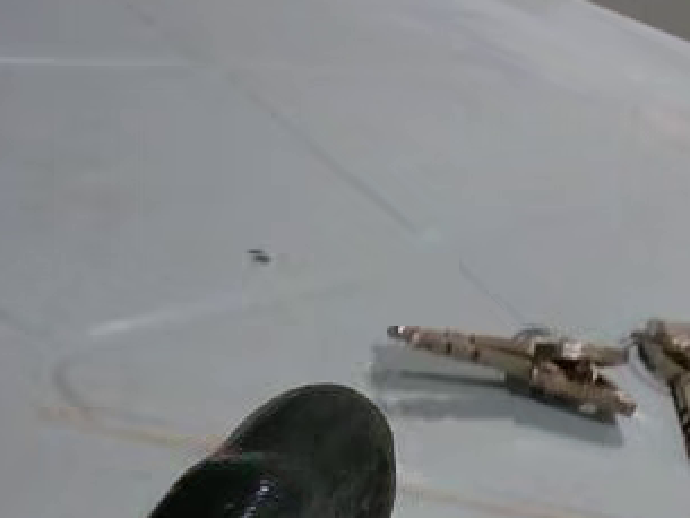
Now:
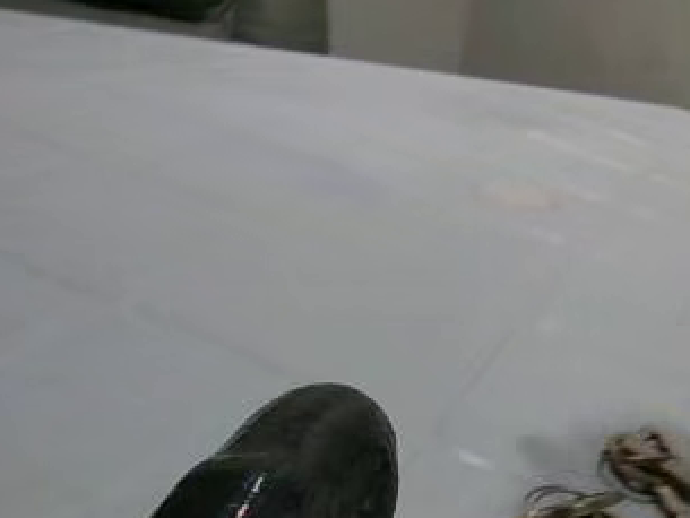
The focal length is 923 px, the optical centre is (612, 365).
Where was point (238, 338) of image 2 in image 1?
[314, 130]
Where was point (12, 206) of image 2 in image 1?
out of view
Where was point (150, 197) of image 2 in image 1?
[308, 20]
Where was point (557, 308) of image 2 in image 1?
[667, 218]
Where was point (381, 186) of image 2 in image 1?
[543, 83]
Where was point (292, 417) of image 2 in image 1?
on the gripper
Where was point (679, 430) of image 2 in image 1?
out of view
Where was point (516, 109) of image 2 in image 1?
out of view
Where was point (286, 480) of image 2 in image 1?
on the gripper
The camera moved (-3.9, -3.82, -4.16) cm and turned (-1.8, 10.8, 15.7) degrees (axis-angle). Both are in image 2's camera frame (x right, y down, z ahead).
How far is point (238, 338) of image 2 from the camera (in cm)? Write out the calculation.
In image 1: (314, 130)
Lens distortion: small
Without the rotation = (314, 130) rotated by (1.8, -10.8, -15.7) degrees = (41, 200)
Parallax in x = 41 - 238 = -197 px
Pixels from centre = 41 - 612 = -571 px
Depth = (focal length · move right - pixels from centre · move ahead) / parallax = (923 · (-3.9) - (-571) · (-4.16)) / (-197) = (-3599.7 - 2375.36) / (-197) = -5975.06 / (-197) = 30.3 cm
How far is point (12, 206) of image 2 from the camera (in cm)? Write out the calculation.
In image 1: out of view, so can't triangulate
Depth ≈ 36.2 cm
